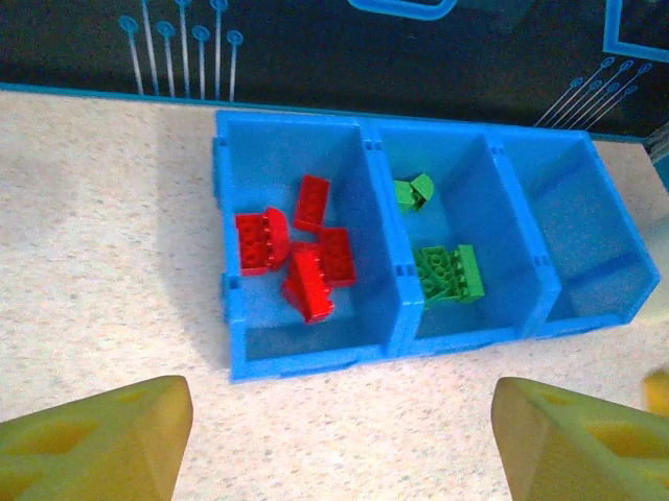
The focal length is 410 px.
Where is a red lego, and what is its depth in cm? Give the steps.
Location: (312, 203)
Edges: (298, 201), (325, 206)
Apparent span = sqrt((325 - 298)^2 + (206 - 201)^2) = 27 px
Physical span: about 3.2 cm
Depth = focal length * physical span / apparent span = 410 * 3.2 / 27 = 48.6 cm
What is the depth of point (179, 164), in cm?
47.0
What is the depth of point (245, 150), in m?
0.419
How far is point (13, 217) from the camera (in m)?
0.397
